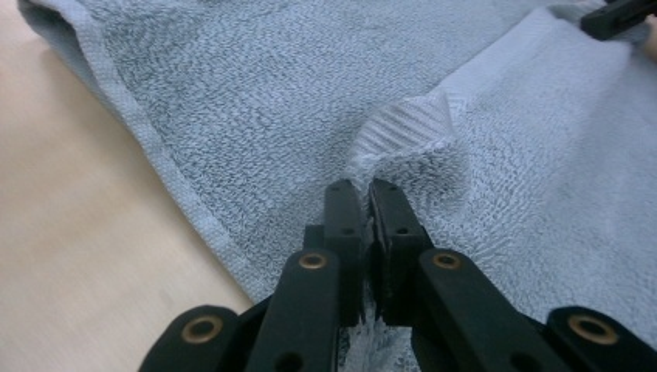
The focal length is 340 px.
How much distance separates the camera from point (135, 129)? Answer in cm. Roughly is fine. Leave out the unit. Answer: 12
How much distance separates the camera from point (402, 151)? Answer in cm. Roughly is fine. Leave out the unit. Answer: 13
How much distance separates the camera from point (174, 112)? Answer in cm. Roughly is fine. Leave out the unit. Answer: 14
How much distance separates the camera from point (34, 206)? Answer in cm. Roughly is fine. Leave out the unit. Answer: 12
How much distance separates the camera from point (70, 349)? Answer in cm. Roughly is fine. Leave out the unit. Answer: 11
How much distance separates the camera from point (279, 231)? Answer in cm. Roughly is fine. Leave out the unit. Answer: 12
